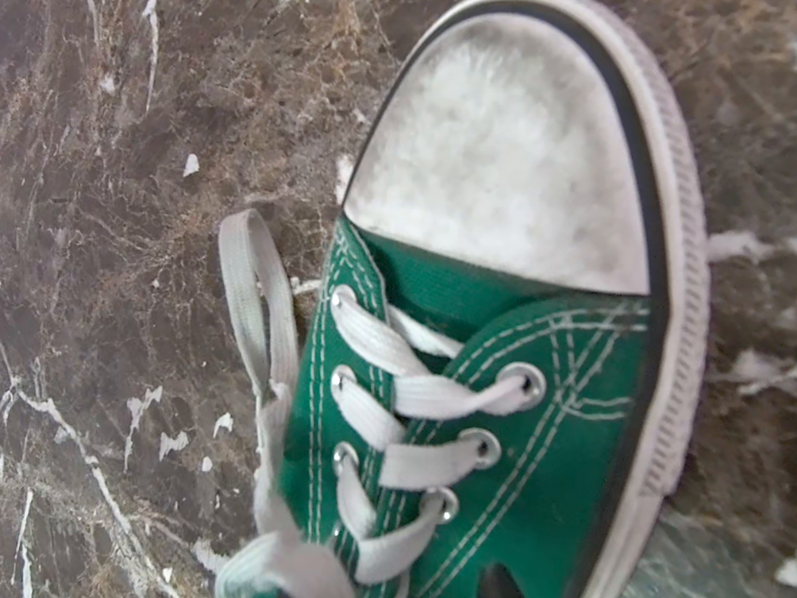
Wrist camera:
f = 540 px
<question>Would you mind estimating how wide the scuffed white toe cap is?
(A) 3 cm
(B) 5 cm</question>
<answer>B</answer>
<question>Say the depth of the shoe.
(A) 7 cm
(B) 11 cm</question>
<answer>B</answer>
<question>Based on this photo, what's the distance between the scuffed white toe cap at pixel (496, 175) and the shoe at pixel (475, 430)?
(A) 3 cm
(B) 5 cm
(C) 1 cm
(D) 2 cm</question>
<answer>B</answer>
